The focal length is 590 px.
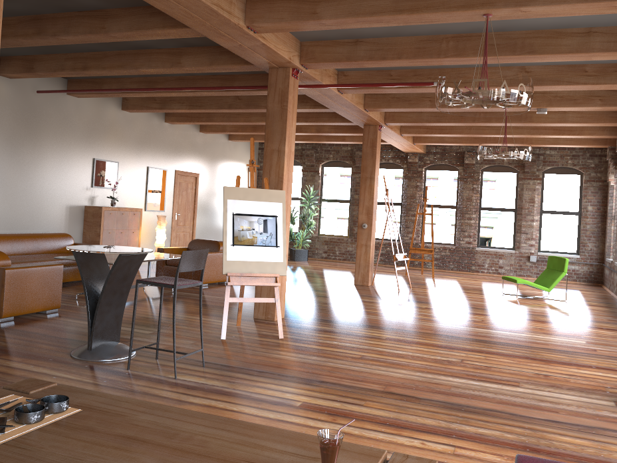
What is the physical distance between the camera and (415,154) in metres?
15.5

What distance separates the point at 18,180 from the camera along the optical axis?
934 cm

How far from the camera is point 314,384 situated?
183 inches

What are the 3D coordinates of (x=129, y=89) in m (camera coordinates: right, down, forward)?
(-2.72, -2.16, 8.87)

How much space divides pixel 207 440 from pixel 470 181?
46.4ft

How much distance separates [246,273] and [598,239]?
11.1m

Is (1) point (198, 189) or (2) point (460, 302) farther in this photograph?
(1) point (198, 189)

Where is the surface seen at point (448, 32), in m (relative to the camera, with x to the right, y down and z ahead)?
(1.53, -2.17, 6.32)

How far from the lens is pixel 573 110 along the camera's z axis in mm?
8836

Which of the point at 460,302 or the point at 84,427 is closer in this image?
the point at 84,427

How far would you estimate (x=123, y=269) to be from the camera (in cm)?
506

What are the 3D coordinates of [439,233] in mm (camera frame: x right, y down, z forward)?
(3483, 39, 15728)

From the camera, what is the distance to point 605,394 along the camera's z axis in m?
4.88

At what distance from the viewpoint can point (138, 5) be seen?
6054 millimetres

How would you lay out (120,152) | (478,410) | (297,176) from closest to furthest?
(478,410), (120,152), (297,176)

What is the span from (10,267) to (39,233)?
3.51 m

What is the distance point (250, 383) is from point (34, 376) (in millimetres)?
1607

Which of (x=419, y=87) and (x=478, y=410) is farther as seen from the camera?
(x=419, y=87)

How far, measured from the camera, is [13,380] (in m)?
4.31

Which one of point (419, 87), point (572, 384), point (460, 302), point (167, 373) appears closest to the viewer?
point (167, 373)

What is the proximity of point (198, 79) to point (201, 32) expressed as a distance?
3447 mm

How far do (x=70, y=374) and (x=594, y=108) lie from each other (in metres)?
7.82

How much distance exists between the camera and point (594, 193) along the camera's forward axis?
14.3m
